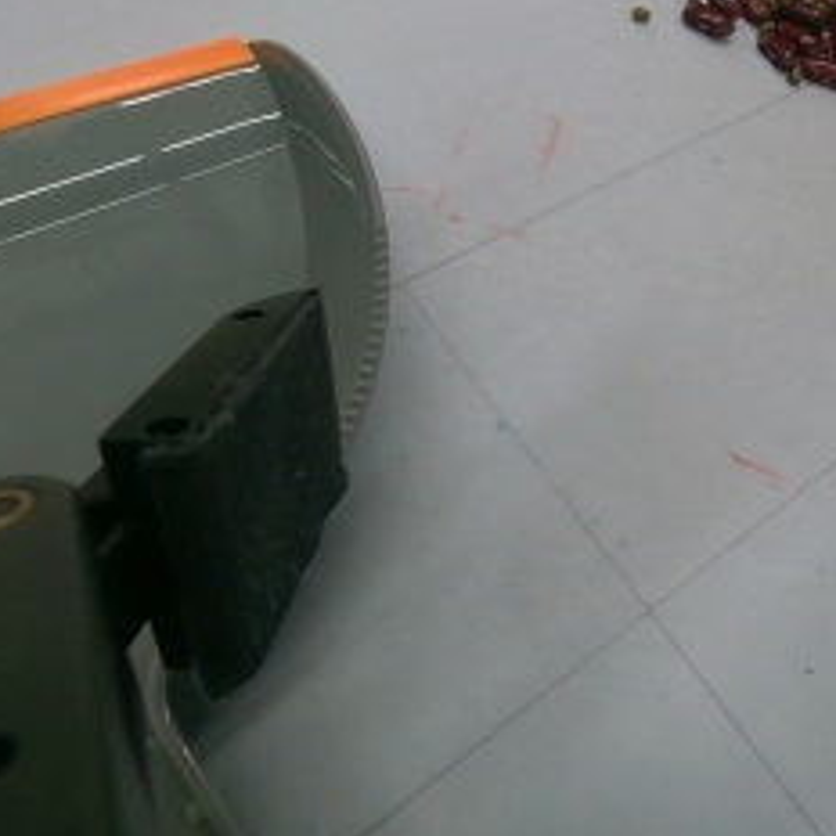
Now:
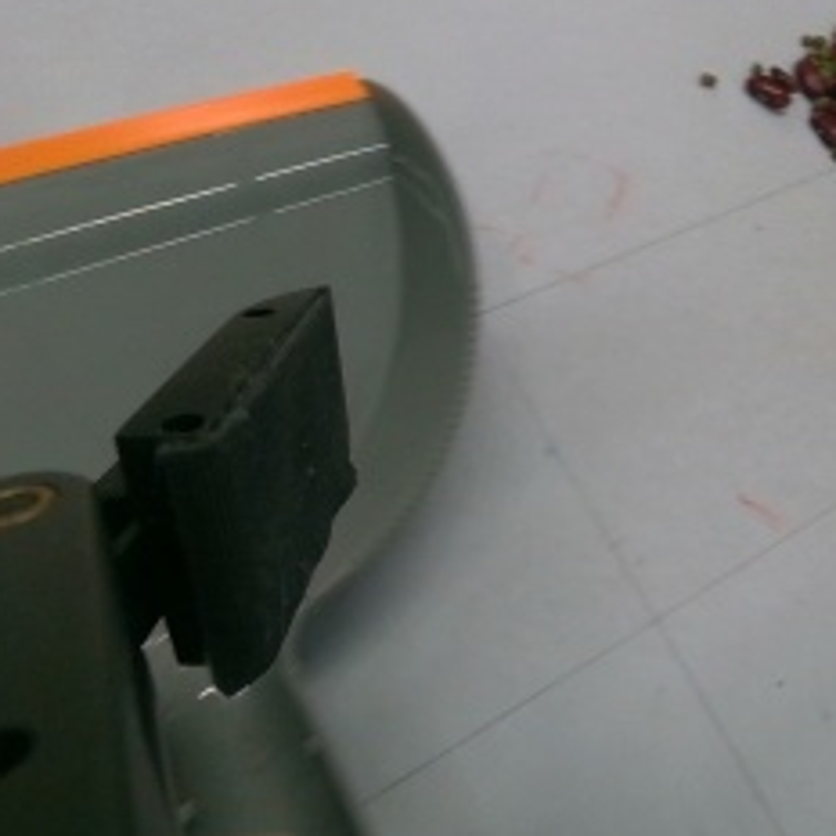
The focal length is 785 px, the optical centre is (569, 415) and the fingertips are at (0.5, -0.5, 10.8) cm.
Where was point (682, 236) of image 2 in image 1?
[631, 177]
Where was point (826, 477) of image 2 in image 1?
[832, 423]
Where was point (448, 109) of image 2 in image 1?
[351, 69]
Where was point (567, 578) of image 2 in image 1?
[536, 572]
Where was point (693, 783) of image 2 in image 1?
[719, 806]
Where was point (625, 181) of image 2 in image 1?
[559, 126]
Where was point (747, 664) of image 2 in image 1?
[767, 652]
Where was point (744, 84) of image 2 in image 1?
[680, 15]
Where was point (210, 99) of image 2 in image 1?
[77, 76]
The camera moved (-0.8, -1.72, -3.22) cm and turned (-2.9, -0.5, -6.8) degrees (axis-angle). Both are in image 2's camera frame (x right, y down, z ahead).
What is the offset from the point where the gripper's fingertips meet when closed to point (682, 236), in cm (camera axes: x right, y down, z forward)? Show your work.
Match in image 1: (631, 177)
Lens distortion: small
Without the rotation = (631, 177) rotated by (2.9, 0.5, 6.8) degrees = (670, 142)
Shift in y = 142 - 236 = -94 px
Pixels from centre = 142 - 415 = -273 px
Depth = (focal length · move down - pixels from centre · move ahead) / shift = (785 · (-1.72) - (-273) · (-3.22)) / (-94) = (-1350.2 - 879.06) / (-94) = -2229.26 / (-94) = 23.7 cm
Right of the camera = (x - centre x) · depth / focal length = (682 - 569) · 23.7 / 785 = 3.4 cm
Down from the camera = (y - centre y) · depth / focal length = (236 - 415) · 23.7 / 785 = -5.4 cm
From the fingertips = (right, down, depth) - fingertips = (3.4, -5.4, 23.7) - (0.5, -0.5, 10.8) = (2.9, -4.9, 12.9) cm
Is that point where the fingertips would close? no
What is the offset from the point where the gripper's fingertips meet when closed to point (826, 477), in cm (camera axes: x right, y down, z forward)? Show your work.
Match in image 1: (832, 423)
Lens distortion: small
Without the rotation = (832, 423) rotated by (2.9, 0.5, 6.8) degrees = (839, 415)
Shift in y = 415 - 477 = -62 px
Pixels from centre = 415 - 415 = 0 px
Depth = (focal length · move down - pixels from centre · move ahead) / shift = (785 · (-1.72) - 0 · (-3.22)) / (-62) = (-1350.2 - 0) / (-62) = -1350.2 / (-62) = 21.8 cm
Right of the camera = (x - centre x) · depth / focal length = (826 - 569) · 21.8 / 785 = 7.1 cm
Down from the camera = (y - centre y) · depth / focal length = (477 - 415) · 21.8 / 785 = 1.7 cm
From the fingertips = (right, down, depth) - fingertips = (7.1, 1.7, 21.8) - (0.5, -0.5, 10.8) = (6.6, 2.2, 11.0) cm
Is that point where the fingertips would close? no
